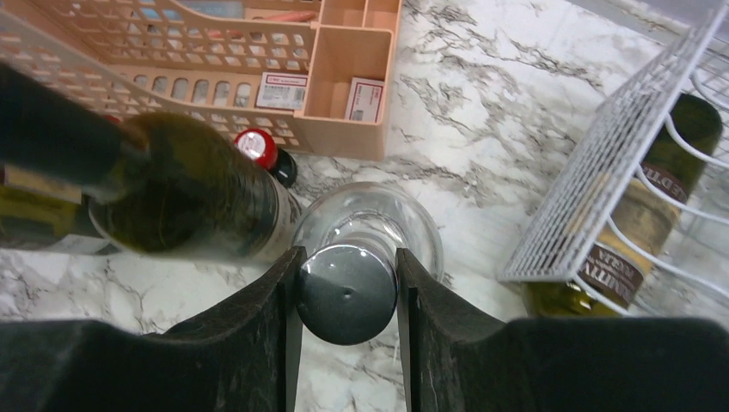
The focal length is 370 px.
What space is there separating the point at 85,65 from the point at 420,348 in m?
0.299

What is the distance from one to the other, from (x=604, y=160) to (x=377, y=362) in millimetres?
244

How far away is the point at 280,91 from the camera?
37.1cm

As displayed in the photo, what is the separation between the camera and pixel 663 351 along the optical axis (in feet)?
0.106

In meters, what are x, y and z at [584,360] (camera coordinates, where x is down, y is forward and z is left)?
(0.013, 0.032, -0.019)

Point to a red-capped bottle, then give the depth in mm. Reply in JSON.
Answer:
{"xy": [259, 148], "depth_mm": 302}

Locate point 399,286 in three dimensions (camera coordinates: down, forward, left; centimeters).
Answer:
(2.6, 12.7, -1.1)

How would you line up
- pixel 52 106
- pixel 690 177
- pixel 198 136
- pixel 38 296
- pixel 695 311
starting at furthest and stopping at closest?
pixel 38 296 > pixel 695 311 > pixel 690 177 > pixel 198 136 > pixel 52 106

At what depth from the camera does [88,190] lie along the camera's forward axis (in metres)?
0.135

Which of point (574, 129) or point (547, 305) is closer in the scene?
point (547, 305)

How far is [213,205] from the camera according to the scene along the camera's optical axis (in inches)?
6.77

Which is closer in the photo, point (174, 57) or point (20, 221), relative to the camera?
point (20, 221)

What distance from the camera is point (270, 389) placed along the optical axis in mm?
83

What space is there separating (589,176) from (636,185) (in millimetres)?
37

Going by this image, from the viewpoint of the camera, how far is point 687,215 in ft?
1.115

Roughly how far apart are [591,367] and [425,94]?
377 mm

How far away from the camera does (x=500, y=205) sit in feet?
1.166

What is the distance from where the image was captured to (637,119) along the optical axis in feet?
0.805
